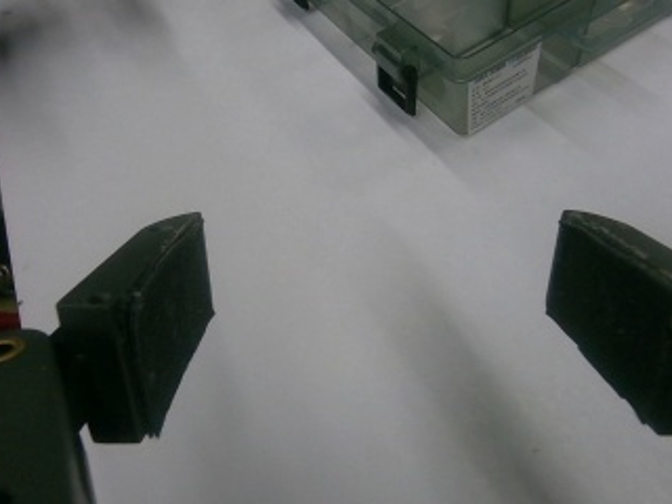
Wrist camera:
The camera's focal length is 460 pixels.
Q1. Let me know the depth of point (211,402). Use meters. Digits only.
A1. 0.161

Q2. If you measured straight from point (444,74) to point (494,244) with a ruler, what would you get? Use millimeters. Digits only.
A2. 68

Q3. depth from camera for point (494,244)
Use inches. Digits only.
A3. 6.6

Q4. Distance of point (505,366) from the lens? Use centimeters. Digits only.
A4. 14.4

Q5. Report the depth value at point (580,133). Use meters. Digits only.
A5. 0.185

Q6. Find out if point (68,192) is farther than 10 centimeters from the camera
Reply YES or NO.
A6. YES

